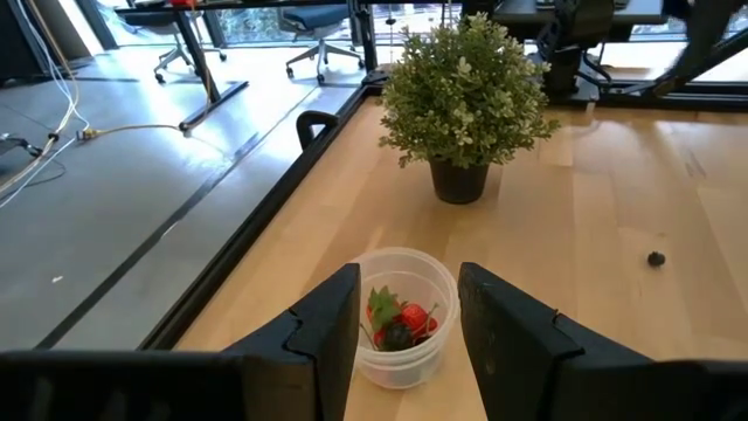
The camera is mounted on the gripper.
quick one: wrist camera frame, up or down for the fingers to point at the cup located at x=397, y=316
Down
